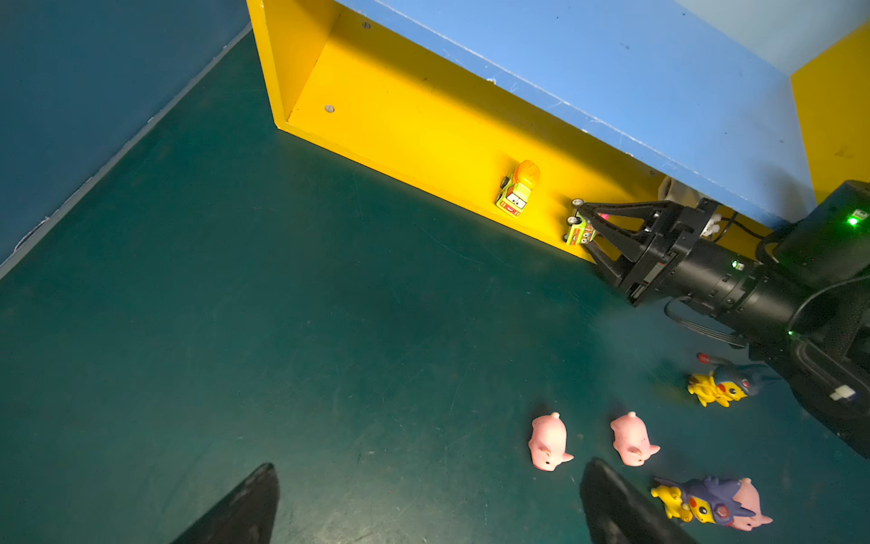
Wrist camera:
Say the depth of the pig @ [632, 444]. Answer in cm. Approx. 30 centimetres
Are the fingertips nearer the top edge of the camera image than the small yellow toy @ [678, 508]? Yes
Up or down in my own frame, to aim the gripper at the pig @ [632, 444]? Down
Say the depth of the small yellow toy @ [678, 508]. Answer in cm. Approx. 30 centimetres
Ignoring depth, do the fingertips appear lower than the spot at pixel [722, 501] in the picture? No
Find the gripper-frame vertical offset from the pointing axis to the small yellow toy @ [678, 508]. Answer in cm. Down 22 centimetres
